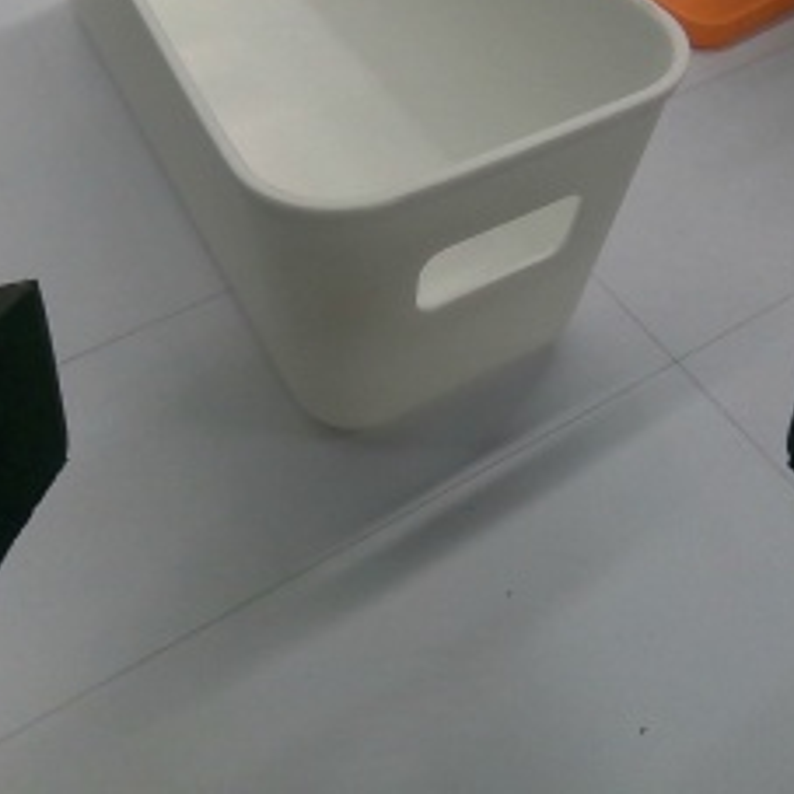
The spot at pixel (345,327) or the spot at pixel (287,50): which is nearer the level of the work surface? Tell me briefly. The spot at pixel (287,50) is lower.
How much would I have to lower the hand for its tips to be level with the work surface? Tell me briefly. The drop is 99 millimeters.
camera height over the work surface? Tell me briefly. It's 187 millimeters up.
